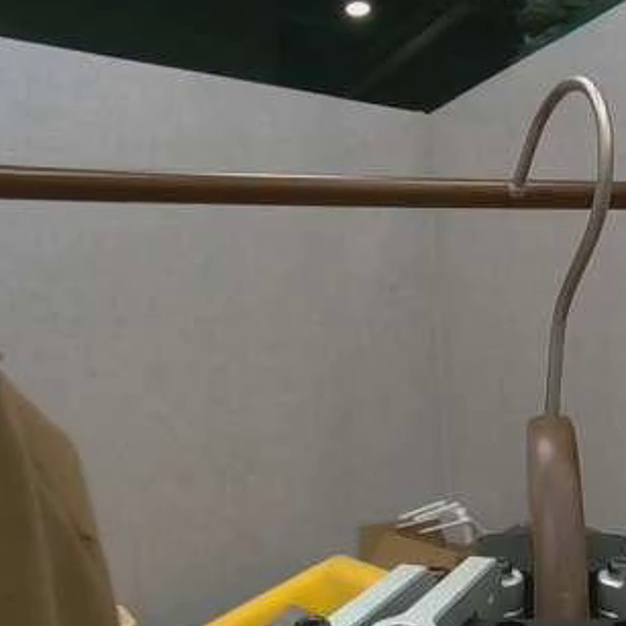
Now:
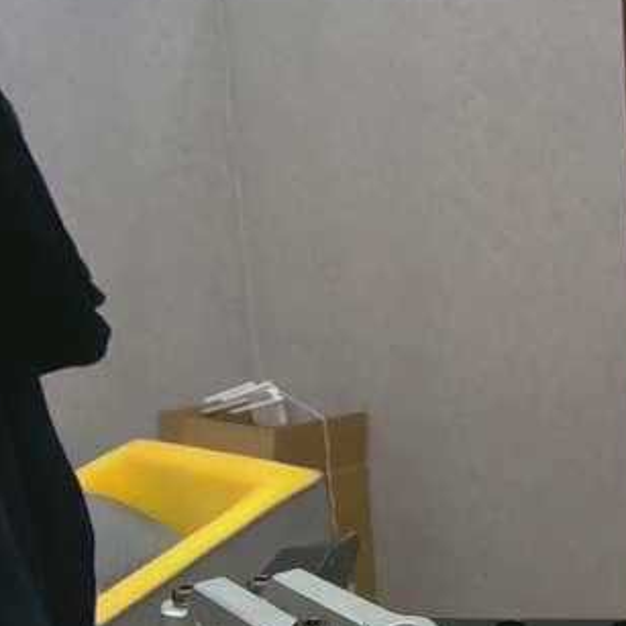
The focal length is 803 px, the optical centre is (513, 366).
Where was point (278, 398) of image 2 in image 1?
[465, 519]
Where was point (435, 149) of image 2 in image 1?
[610, 296]
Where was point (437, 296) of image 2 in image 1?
[610, 435]
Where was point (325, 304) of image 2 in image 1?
[509, 433]
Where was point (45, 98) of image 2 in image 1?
[281, 253]
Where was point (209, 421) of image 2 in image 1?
[401, 537]
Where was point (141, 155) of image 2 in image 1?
[356, 296]
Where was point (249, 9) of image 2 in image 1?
[453, 163]
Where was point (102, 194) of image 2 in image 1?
[322, 332]
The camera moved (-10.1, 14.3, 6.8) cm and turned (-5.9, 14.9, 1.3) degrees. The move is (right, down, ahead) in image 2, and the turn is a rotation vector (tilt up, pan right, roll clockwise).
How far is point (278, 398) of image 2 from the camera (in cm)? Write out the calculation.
Match in image 1: (465, 519)
Lens distortion: small
With the camera's turn undone = (465, 519) rotated by (5.9, -14.9, -1.3) degrees = (252, 443)
Shift in y = 443 - 398 = 45 px
Pixels from centre = 443 - 366 = 77 px
Depth = (focal length * move down - pixels from centre * move ahead) / shift = (803 * 14.3 - 77 * 6.8) / 45 = (11482.9 - 523.6) / 45 = 10959.3 / 45 = 243.5 cm
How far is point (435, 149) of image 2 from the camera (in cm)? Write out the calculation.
Match in image 1: (610, 296)
Lens distortion: small
With the camera's turn undone = (610, 296) rotated by (5.9, -14.9, -1.3) degrees = (397, 211)
Shift in y = 211 - 149 = 62 px
Pixels from centre = 211 - 366 = -155 px
Depth = (focal length * move down - pixels from centre * move ahead) / shift = (803 * 14.3 - (-155) * 6.8) / 62 = (11482.9 - (-1054)) / 62 = 12536.9 / 62 = 202.2 cm
